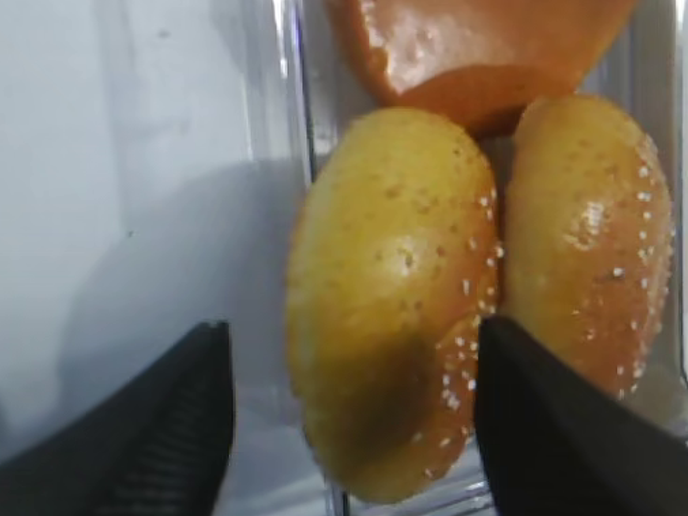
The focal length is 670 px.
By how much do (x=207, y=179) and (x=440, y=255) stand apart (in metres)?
0.078

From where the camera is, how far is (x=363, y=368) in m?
0.123

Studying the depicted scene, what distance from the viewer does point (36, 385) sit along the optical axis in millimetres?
171

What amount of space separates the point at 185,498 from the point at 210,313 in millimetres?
93

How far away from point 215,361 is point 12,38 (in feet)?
0.343

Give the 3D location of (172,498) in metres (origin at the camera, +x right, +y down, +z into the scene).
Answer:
(-0.022, 0.031, 0.087)

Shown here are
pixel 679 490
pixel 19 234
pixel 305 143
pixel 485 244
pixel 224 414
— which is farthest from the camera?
pixel 305 143

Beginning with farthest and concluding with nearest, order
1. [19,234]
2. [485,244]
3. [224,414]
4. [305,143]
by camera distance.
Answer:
[305,143] → [19,234] → [485,244] → [224,414]

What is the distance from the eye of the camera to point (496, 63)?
176 mm

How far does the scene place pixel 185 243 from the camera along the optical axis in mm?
180

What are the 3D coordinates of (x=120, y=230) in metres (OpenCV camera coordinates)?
(-0.058, -0.007, 0.173)

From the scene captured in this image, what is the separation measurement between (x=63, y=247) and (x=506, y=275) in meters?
0.109

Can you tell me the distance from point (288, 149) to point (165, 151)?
0.033 m

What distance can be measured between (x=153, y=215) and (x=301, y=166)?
0.043m

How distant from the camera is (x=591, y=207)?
147mm

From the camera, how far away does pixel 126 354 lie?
17.8 cm

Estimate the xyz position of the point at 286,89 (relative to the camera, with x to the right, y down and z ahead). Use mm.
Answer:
(-16, -47, 184)

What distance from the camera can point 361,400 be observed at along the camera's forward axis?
125 mm

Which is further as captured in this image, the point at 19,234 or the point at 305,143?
the point at 305,143

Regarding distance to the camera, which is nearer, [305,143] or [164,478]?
[164,478]

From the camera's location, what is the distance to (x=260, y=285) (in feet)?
0.618

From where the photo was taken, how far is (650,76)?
216 mm

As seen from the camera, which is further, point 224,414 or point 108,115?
point 108,115
